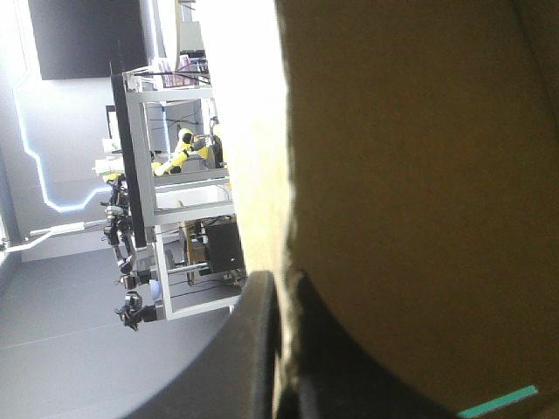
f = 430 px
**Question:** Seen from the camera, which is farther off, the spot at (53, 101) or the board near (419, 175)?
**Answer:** The spot at (53, 101).

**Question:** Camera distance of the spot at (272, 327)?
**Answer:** ~95 millimetres.

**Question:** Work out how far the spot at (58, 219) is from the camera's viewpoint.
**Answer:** ~5177 millimetres.

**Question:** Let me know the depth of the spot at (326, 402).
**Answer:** ~61 millimetres.

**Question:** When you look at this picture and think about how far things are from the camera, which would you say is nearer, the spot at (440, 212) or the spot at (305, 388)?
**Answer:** The spot at (305, 388).

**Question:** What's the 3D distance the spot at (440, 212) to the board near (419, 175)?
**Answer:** ~12 millimetres.

